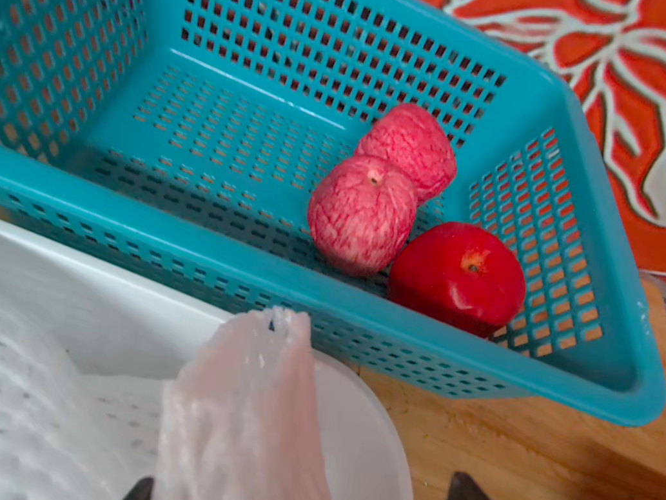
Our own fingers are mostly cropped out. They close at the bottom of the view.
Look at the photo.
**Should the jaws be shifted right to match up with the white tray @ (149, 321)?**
no

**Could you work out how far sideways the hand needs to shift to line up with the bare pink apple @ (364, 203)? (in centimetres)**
Approximately 3.2 centimetres right.

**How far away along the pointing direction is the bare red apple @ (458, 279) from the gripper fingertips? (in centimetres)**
14.9 centimetres in the pointing direction.

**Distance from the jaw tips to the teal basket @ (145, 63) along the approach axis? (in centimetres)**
The teal basket @ (145, 63) is 30.0 centimetres ahead.

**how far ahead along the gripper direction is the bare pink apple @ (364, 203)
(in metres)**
0.176 metres from the fingertips.

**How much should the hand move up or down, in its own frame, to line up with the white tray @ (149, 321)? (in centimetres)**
For the arm to point straight at the white tray @ (149, 321), its up/down shift in the gripper's own frame is 2.4 centimetres down.

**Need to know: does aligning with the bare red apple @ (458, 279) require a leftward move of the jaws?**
no

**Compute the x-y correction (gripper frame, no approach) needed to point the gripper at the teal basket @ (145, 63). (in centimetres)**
To center the teal basket @ (145, 63) on the tool axis, the gripper moves 12.8 centimetres left and 5.9 centimetres up.

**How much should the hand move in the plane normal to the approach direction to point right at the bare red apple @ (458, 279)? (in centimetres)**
It's 8.4 centimetres right and 3.3 centimetres down in the gripper's frame.

